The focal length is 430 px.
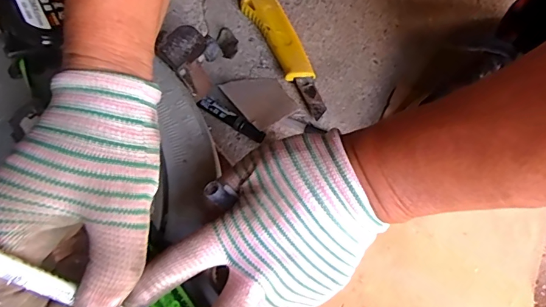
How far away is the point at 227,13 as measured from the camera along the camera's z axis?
50.8 cm

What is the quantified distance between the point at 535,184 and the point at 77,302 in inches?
9.12

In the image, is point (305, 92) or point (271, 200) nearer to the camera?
point (271, 200)

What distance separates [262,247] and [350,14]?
34.6cm

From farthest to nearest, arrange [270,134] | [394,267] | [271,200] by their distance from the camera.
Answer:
[270,134], [394,267], [271,200]

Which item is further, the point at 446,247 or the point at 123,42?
the point at 446,247

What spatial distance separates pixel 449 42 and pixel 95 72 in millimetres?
412

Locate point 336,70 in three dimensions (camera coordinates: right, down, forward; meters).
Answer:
(0.071, -0.092, 0.479)

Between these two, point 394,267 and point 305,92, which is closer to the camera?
point 394,267

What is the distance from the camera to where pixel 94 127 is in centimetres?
21.3

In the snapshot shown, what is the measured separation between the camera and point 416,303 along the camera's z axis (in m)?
0.36

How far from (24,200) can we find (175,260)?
0.304 feet

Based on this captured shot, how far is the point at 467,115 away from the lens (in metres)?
0.22

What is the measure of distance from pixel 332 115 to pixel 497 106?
0.25 meters

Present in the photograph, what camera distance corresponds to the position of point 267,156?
11.27 inches

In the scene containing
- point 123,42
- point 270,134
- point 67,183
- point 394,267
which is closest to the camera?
point 67,183

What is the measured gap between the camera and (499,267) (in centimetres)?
39.4

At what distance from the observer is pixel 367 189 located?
0.27 meters

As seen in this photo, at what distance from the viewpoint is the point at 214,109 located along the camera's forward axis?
1.461ft

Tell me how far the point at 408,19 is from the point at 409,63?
6.2 centimetres

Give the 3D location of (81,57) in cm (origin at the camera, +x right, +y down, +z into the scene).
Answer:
(-10.0, -5.0, 22.1)

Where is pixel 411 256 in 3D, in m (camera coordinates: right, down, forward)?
(0.125, 0.094, 0.384)

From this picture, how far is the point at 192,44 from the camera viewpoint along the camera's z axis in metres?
0.36
